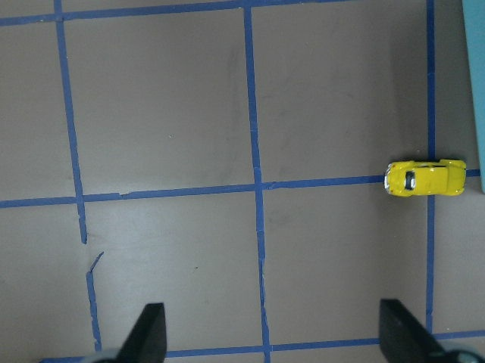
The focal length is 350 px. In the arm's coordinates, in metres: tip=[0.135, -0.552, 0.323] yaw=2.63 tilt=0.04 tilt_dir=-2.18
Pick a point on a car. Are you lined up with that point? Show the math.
Car: pixel (406, 178)
Where the gripper would land: (252, 207)
Offset right in the image ~ 0.195 m
Offset up in the image ~ 0.037 m
Image right, in the arm's axes = (cos(yaw), sin(yaw)) = (cos(2.63), sin(2.63)) = (-0.872, 0.490)
Image up, in the arm's axes = (-sin(yaw), cos(yaw)) = (-0.490, -0.872)
Move = offset right * image right + offset up * image up = 0.195 * (-0.872, 0.490) + 0.037 * (-0.490, -0.872) = (-0.188, 0.063) m
Goal = tip + move = (0.135, -0.552) + (-0.188, 0.063) = (-0.053, -0.489) m
Distance to move = sqrt((-0.188)**2 + 0.063**2) = 0.198 m
Lined up (within 0.02 m)? 0.198 >= 0.02, so no
